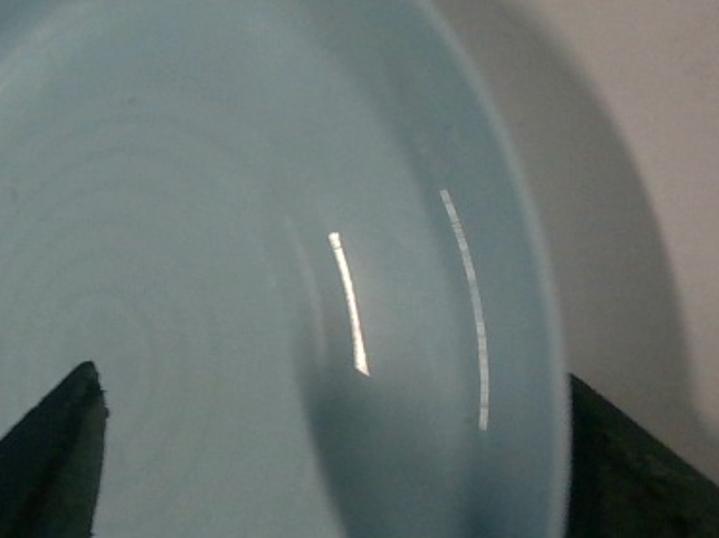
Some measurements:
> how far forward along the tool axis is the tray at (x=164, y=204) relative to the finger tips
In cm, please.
Looks like 5.5 cm.
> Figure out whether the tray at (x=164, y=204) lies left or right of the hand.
My answer: left.
